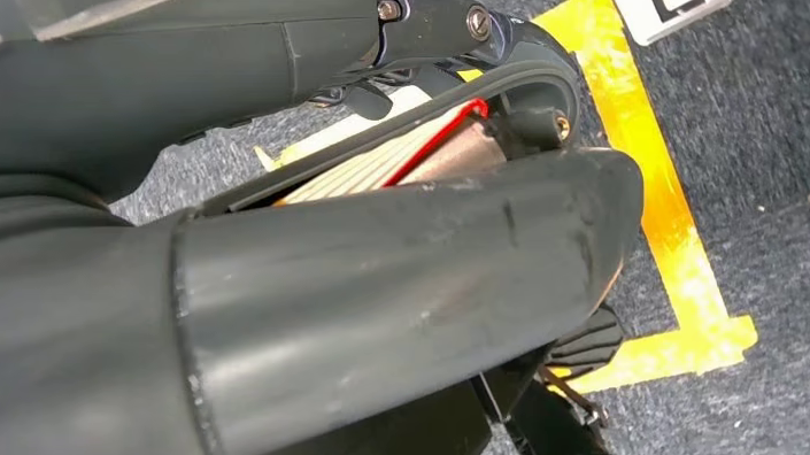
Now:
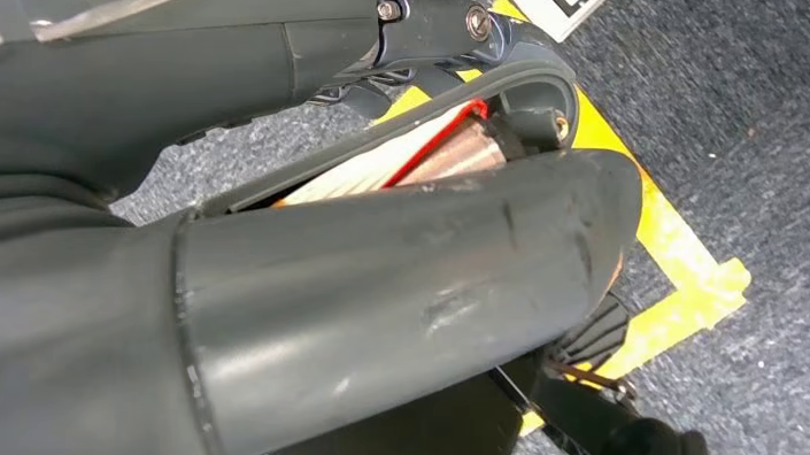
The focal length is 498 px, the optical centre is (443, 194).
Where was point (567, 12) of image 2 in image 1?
[662, 16]
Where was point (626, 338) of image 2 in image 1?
[613, 358]
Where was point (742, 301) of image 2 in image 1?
[740, 359]
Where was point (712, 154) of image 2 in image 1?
[762, 207]
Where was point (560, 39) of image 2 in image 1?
[644, 43]
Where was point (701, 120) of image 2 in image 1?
[763, 169]
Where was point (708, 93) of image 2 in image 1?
[780, 144]
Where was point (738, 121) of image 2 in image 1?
[801, 181]
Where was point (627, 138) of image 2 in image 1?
[680, 164]
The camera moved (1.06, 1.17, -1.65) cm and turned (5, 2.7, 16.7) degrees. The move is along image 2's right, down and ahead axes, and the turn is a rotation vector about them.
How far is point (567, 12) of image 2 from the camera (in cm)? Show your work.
In image 1: (662, 16)
Lens distortion: small
With the camera's turn undone = (662, 16) rotated by (-5, -2.7, -16.7) degrees = (578, 17)
Disparity in x = 578 - 567 = 11 px
Pixels from centre = 578 - 443 = 135 px
Depth = (focal length × move right - pixels from centre × move ahead) / disparity = (498 × 1.06 - 135 × (-1.65)) / 11 = (527.88 - (-222.75)) / 11 = 750.63 / 11 = 68.2 cm
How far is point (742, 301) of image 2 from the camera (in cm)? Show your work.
In image 1: (740, 359)
Lens distortion: small
With the camera's turn undone = (740, 359) rotated by (-5, -2.7, -16.7) degrees = (757, 313)
Disparity in x = 757 - 742 = 15 px
Pixels from centre = 757 - 443 = 314 px
Depth = (focal length × move right - pixels from centre × move ahead) / disparity = (498 × 1.06 - 314 × (-1.65)) / 15 = (527.88 - (-518.1)) / 15 = 1045.98 / 15 = 69.7 cm
